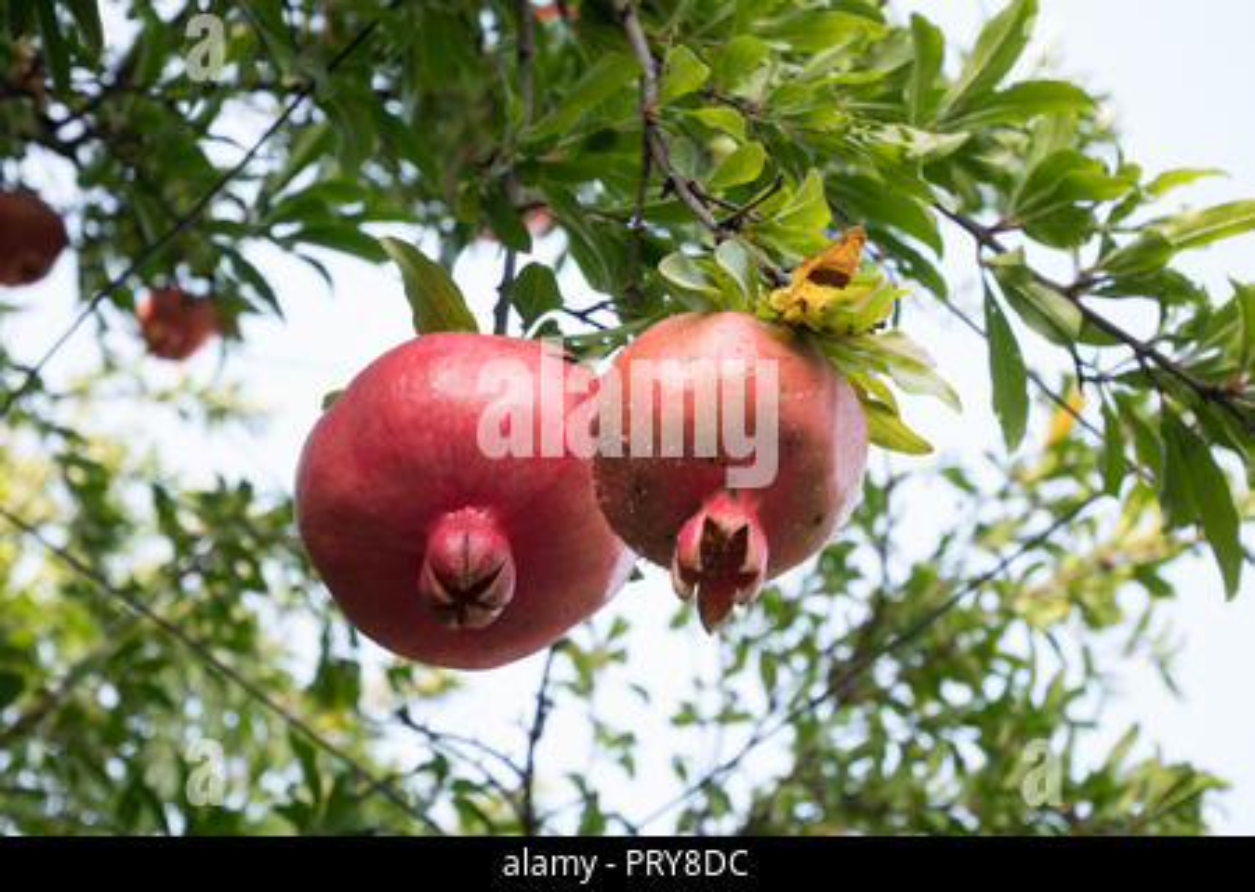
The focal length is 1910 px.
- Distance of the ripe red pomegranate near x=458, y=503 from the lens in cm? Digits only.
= 43.3
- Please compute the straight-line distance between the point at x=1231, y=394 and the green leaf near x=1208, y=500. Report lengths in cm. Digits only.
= 3.2
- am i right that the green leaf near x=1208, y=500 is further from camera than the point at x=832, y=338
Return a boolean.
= true
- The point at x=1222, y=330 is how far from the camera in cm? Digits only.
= 56.5
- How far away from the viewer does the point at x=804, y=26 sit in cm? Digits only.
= 56.4
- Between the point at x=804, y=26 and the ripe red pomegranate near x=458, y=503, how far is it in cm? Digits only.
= 21.0
